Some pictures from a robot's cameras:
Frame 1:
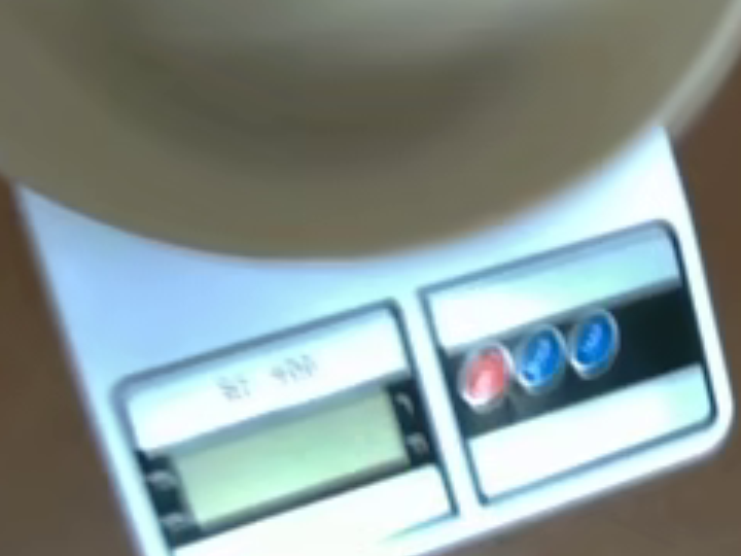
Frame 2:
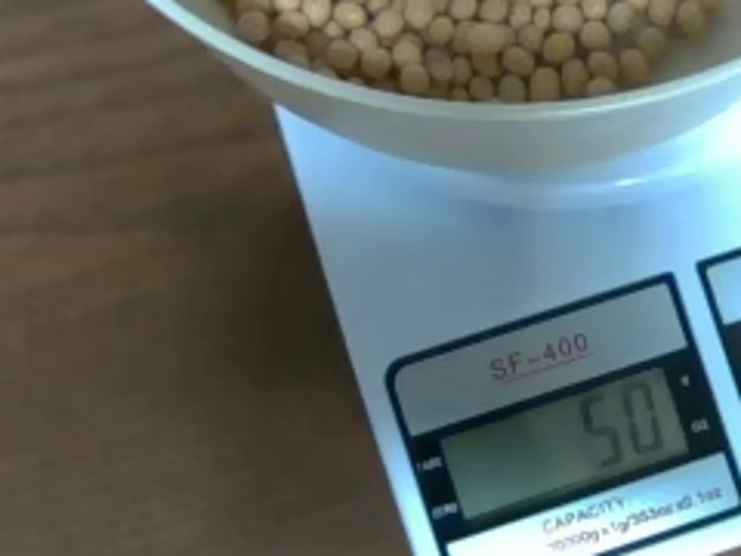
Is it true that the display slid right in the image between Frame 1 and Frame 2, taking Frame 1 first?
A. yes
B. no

A

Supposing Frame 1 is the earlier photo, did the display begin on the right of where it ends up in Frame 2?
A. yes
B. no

B

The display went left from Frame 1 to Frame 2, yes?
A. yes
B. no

B

